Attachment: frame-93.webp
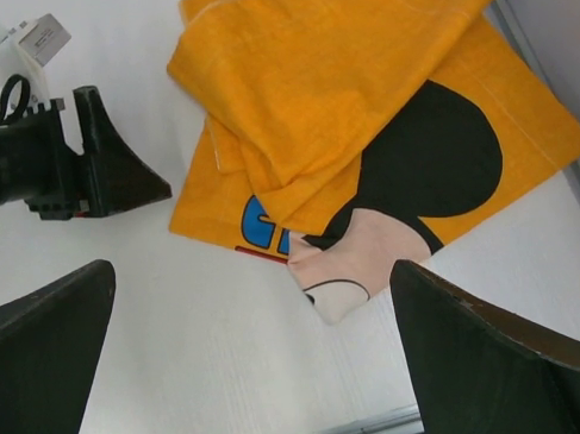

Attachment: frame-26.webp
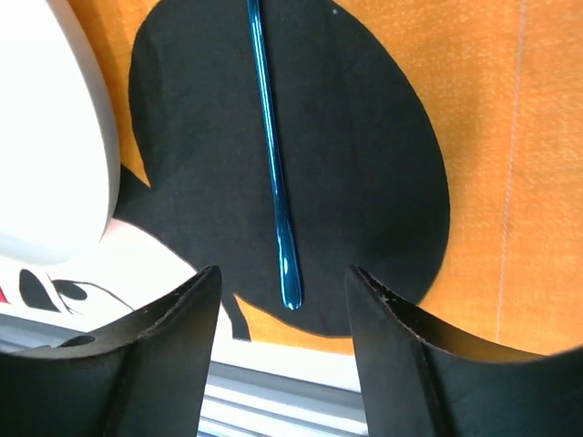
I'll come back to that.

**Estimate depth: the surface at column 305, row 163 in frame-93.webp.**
roughly 0.415 m

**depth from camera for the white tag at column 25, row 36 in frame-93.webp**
roughly 0.329 m

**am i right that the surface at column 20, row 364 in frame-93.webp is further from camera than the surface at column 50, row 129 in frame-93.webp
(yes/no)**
no

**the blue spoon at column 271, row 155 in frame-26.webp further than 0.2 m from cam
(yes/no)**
no

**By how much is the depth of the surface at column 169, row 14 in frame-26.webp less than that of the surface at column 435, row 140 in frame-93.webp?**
0.313 m

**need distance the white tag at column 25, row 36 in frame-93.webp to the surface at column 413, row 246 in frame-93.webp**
roughly 0.361 m

